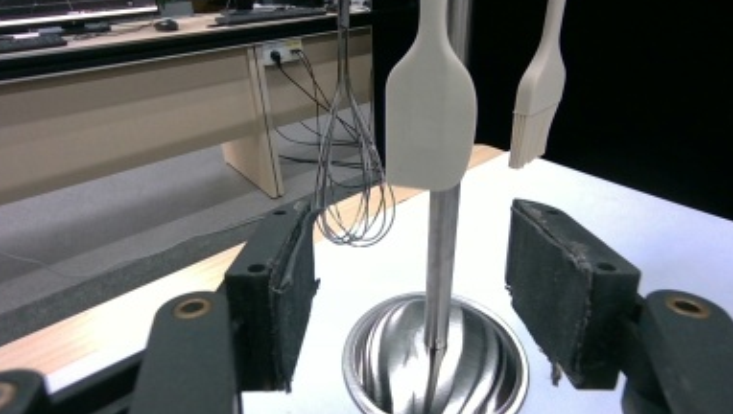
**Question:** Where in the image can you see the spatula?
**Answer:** 430,106

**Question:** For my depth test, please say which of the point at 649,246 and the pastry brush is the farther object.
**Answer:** the point at 649,246

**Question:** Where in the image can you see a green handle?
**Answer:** no green handle in this image

